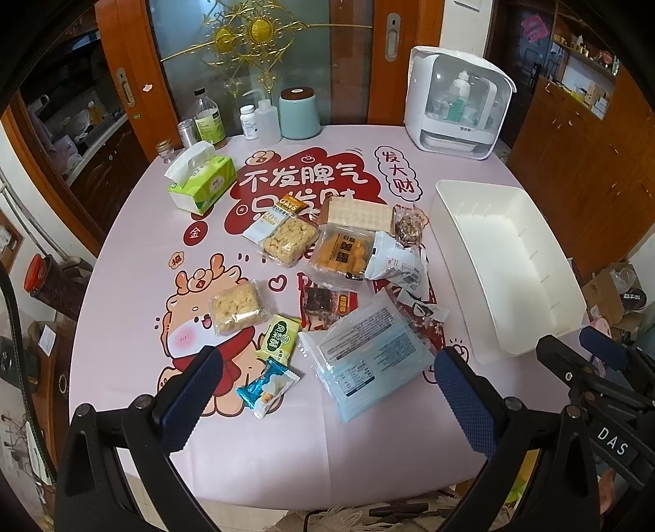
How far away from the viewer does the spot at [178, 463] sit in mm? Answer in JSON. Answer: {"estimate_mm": 247}
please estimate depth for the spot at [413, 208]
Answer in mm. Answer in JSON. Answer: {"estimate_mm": 478}
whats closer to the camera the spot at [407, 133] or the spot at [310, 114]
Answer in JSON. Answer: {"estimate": "spot at [310, 114]"}
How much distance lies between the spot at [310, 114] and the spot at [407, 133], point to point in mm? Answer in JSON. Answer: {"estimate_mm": 299}
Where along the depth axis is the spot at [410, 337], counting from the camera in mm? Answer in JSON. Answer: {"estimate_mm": 319}
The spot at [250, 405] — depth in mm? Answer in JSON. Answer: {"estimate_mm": 295}
